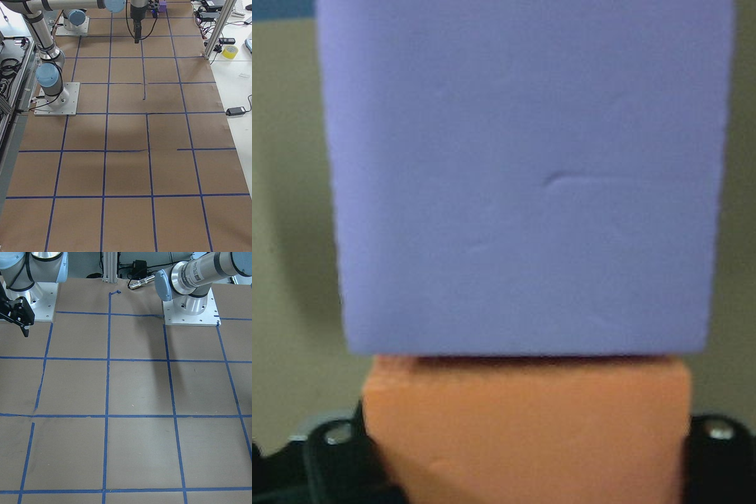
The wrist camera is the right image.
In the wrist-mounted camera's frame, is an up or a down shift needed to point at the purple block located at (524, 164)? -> Up
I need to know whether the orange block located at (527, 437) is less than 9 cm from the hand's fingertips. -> Yes
